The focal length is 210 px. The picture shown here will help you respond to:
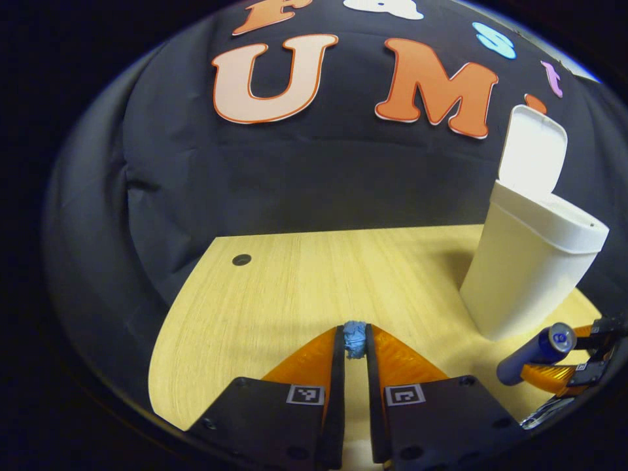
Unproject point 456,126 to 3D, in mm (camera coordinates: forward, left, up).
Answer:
(402, -377, 357)

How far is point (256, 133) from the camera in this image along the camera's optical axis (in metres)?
0.437

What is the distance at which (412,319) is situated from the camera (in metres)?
0.352

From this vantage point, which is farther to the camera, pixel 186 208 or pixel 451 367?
pixel 186 208

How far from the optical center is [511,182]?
248 mm

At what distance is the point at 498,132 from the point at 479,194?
11.00 inches

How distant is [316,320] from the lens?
37.9 centimetres

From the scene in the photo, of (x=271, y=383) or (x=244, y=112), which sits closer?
(x=271, y=383)

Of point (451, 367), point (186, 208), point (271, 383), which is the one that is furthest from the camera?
point (186, 208)

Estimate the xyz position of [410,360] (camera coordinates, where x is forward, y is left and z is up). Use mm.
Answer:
(76, -44, -71)

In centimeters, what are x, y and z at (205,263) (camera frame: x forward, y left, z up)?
(54.1, 32.1, -9.0)

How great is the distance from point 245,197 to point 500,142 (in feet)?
2.719

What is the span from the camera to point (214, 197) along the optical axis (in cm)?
54.2

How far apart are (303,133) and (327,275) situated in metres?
0.399

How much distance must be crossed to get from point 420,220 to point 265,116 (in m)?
0.594

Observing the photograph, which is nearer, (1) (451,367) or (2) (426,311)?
(1) (451,367)

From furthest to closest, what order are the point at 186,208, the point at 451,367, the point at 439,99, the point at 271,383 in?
the point at 186,208
the point at 439,99
the point at 451,367
the point at 271,383

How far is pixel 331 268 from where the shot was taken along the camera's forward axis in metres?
0.523

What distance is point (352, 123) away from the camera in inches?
16.94

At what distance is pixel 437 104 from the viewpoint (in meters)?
0.366

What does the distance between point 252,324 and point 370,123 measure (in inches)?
22.69

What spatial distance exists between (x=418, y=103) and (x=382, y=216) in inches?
15.93

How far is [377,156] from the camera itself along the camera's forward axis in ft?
1.600
